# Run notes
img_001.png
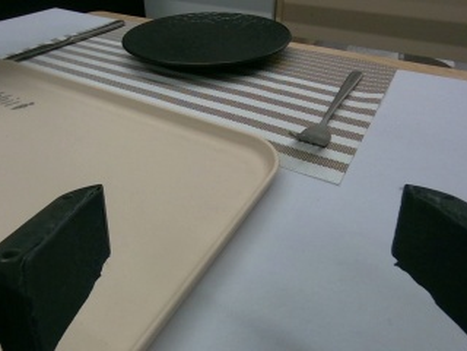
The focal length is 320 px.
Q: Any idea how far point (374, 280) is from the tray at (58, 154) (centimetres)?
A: About 22.5 centimeters.
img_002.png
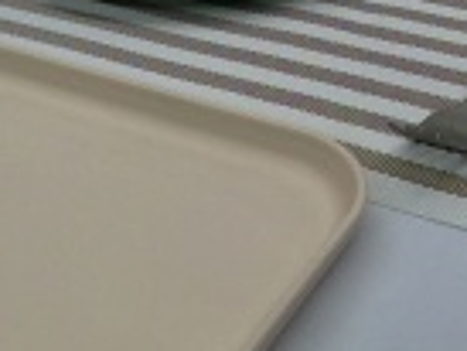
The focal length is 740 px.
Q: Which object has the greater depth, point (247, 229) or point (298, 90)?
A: Point (298, 90).
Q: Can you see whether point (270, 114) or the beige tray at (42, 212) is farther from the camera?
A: Point (270, 114).
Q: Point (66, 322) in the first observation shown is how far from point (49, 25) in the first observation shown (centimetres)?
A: About 59.7 centimeters.
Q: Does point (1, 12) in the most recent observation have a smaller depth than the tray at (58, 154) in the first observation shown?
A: No.
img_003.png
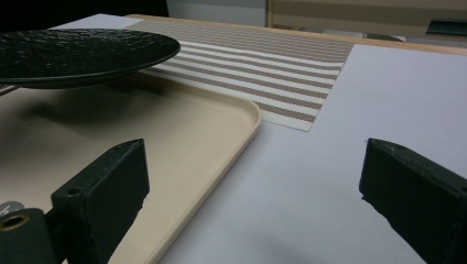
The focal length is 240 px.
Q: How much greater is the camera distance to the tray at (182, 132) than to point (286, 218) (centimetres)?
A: About 6.7 centimeters.
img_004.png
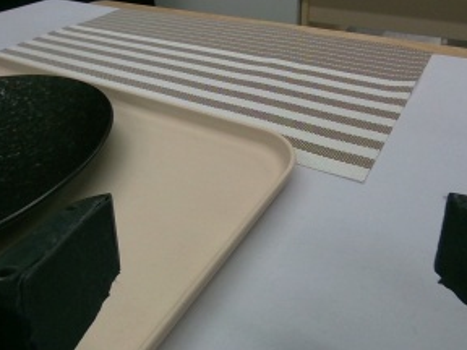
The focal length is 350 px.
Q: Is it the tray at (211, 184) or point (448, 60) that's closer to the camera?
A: The tray at (211, 184).
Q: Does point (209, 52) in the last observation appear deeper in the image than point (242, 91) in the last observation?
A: Yes.
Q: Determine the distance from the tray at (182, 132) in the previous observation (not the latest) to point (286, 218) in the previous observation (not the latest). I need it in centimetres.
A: About 11.8 centimeters.
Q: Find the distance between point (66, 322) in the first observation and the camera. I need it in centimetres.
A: About 6.8 centimeters.
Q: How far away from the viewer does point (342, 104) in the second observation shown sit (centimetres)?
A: About 27.9 centimeters.
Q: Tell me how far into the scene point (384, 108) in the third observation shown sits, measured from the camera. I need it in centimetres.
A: About 23.2 centimeters.
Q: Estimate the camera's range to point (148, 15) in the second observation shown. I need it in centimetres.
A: About 35.1 centimeters.
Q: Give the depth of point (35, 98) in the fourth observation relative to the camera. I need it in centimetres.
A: About 28.3 centimeters.
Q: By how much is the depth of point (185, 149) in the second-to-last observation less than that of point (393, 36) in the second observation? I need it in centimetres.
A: 12.1 centimeters.
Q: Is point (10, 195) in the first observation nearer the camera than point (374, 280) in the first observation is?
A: No.
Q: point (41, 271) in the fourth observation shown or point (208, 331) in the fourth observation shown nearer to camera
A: Point (41, 271) in the fourth observation shown.
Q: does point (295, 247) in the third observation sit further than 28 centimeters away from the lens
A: No.
